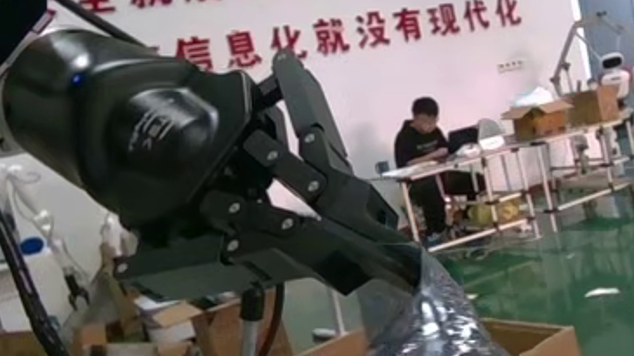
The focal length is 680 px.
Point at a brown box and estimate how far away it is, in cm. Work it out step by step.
Location: (541, 120)
Edges: (515, 125), (571, 115)
Span in the image = √((571 - 515)² + (125 - 115)²) = 57 px
Actual span ≈ 41.1 cm
Distance from the camera = focal length · actual span / span in the image = 680 · 41.1 / 57 = 490.3 cm
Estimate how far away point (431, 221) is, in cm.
503.8
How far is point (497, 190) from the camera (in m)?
5.44
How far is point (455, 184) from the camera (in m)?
5.13
